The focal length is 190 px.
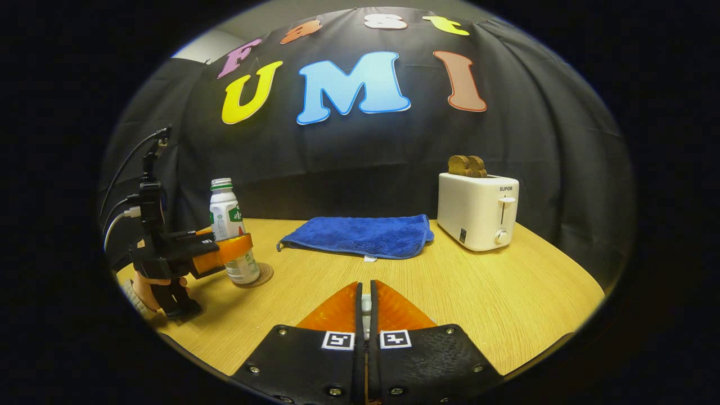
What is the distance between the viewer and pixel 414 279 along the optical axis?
26.4cm

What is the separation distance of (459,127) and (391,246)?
482 millimetres

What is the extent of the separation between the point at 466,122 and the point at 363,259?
572 mm

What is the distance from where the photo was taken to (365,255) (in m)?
0.357

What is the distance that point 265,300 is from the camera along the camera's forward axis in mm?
211

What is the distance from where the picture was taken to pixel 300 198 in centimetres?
62.5

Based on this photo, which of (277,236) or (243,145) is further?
(243,145)

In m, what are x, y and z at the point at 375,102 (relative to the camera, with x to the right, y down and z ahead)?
(0.046, -0.380, 0.483)

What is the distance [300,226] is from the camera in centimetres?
52.5

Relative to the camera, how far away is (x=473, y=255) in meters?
0.306

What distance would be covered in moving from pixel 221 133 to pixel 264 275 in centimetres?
76.5

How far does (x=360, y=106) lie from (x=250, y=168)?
19.81 inches

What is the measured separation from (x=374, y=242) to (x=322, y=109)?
0.506m

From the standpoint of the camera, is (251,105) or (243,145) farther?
(243,145)

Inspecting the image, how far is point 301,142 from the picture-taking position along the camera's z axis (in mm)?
561

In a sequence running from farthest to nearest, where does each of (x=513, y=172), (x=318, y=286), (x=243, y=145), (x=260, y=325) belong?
(x=243, y=145)
(x=513, y=172)
(x=318, y=286)
(x=260, y=325)

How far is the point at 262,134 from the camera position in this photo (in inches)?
22.35

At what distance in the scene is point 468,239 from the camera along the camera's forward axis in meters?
0.319

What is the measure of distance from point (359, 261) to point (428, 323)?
27.5cm

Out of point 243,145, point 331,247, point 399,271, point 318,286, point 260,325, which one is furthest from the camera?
point 243,145

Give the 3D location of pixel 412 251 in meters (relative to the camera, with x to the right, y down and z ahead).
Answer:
(0.101, 0.099, 0.335)

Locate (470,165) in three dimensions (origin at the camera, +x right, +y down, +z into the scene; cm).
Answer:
(26.8, -11.6, 37.1)

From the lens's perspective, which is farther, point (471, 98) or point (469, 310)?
point (471, 98)
